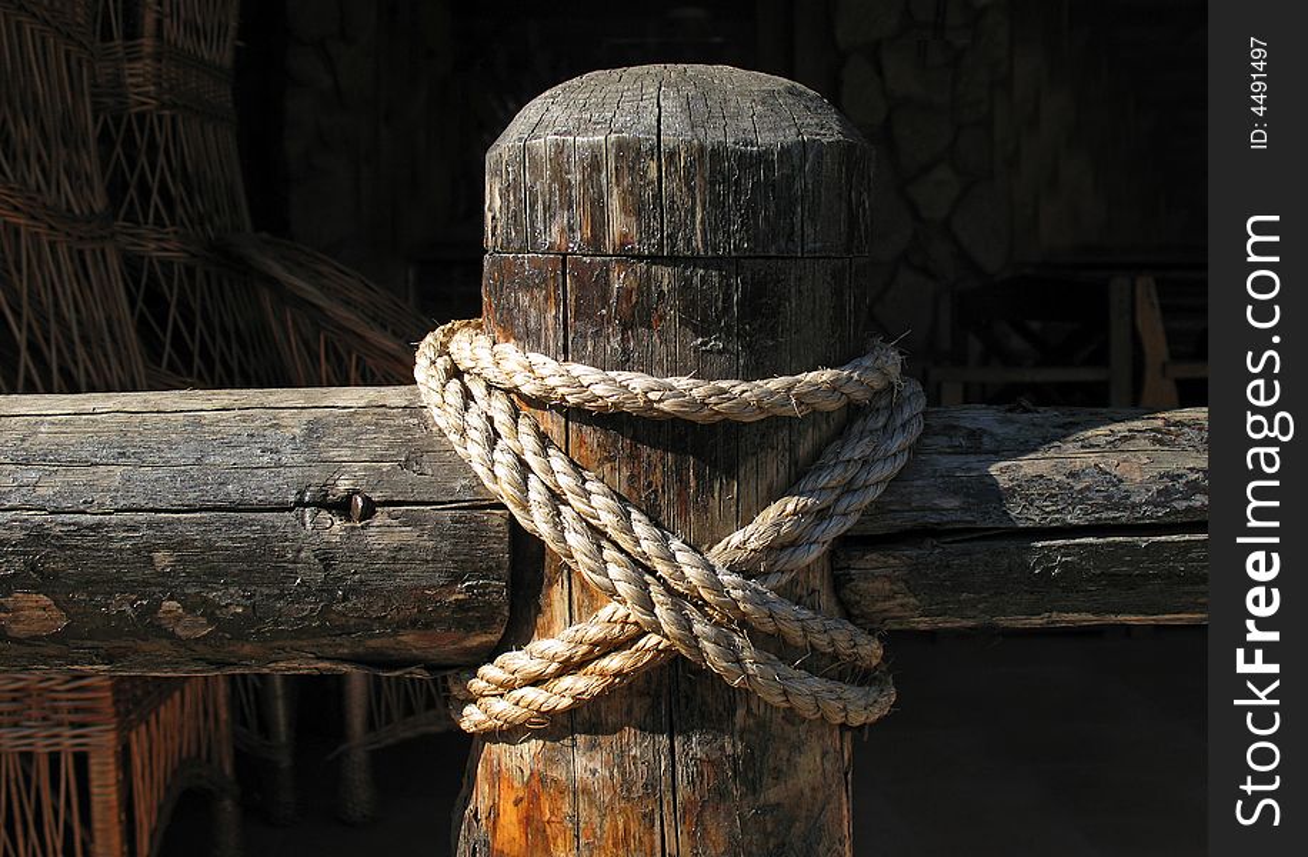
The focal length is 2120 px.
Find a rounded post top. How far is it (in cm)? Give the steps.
Position in the image: (680, 167)
Edge pixels: (486, 167), (868, 167)
Size in the image = 868 - 486 = 382 px
Real size ≈ 16.8 cm
Distance = focal length × real size / size in the image = 2120 × 16.8 / 382 = 93.2 cm
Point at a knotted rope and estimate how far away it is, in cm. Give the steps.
Position in the image: (658, 557)
Edge pixels: (423, 399), (877, 643)
Size in the image = √((877 - 423)² + (643 - 399)²) = 515 px
Real size ≈ 22.8 cm
Distance = focal length × real size / size in the image = 2120 × 22.8 / 515 = 93.9 cm
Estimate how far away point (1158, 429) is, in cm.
104.0
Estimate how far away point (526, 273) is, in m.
0.948
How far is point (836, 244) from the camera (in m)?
0.953
